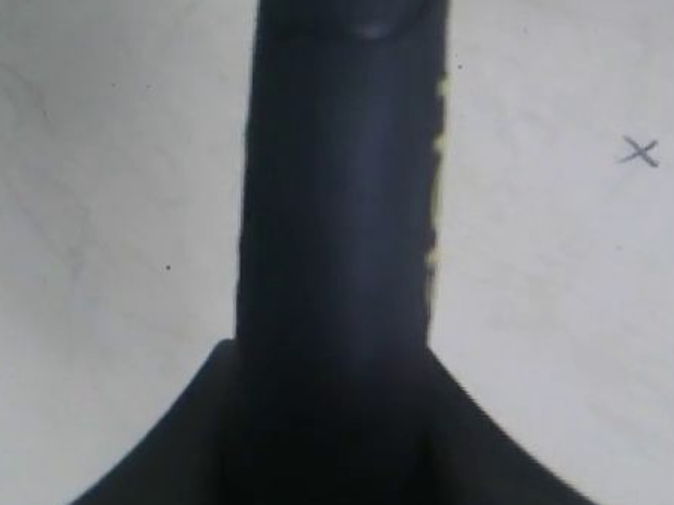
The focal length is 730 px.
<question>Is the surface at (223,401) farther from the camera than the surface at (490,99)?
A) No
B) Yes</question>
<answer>A) No</answer>
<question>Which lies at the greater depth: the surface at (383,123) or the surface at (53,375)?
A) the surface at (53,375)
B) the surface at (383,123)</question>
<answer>A) the surface at (53,375)</answer>
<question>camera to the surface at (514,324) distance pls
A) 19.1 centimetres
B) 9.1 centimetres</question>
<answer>A) 19.1 centimetres</answer>
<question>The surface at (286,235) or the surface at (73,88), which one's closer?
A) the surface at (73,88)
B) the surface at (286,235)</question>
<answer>B) the surface at (286,235)</answer>
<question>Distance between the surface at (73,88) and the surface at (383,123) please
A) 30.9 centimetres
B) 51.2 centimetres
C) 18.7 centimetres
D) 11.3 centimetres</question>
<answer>C) 18.7 centimetres</answer>
